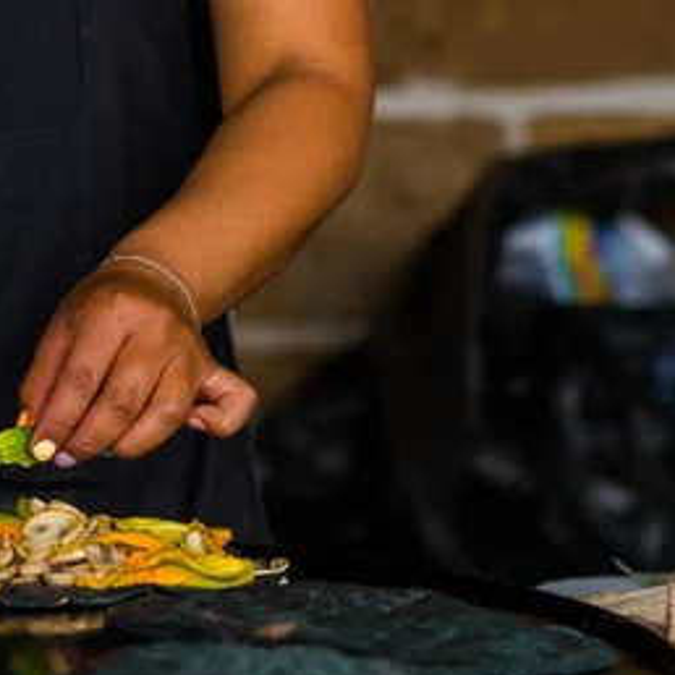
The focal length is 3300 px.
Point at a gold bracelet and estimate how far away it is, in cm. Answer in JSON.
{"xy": [163, 273], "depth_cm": 170.5}
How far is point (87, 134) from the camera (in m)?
1.903
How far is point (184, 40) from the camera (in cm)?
194.6
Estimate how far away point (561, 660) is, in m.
1.418
